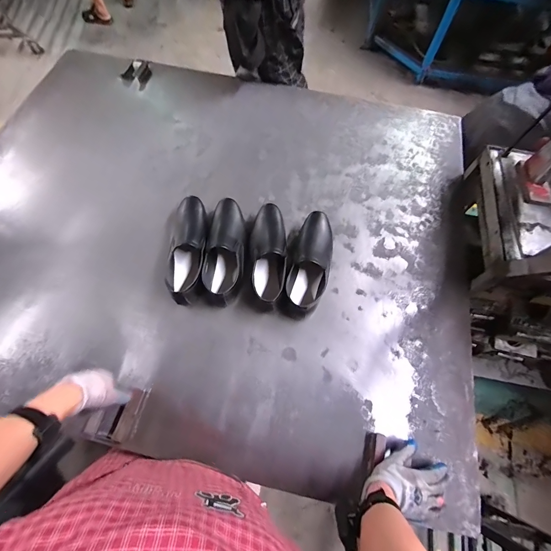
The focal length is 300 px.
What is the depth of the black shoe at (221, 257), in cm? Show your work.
Edges: (234, 199), (216, 305)
True size parallel to the image plane ≈ 27.3 cm
Size in pixels = √((234 - 216)² + (305 - 199)²) = 108 px
Depth = focal length × true size / size in pixels = 300 × 27.3 / 108 = 75.8 cm
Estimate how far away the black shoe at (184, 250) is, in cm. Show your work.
Edges: (192, 195), (182, 304)
True size parallel to the image plane ≈ 27.8 cm
Size in pixels = √((192 - 182)² + (304 - 195)²) = 109 px
Depth = focal length × true size / size in pixels = 300 × 27.8 / 109 = 76.5 cm
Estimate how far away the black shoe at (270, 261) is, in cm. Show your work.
Edges: (267, 203), (267, 306)
True size parallel to the image plane ≈ 26.3 cm
Size in pixels = 306 - 203 = 103 px
Depth = focal length × true size / size in pixels = 300 × 26.3 / 103 = 76.6 cm
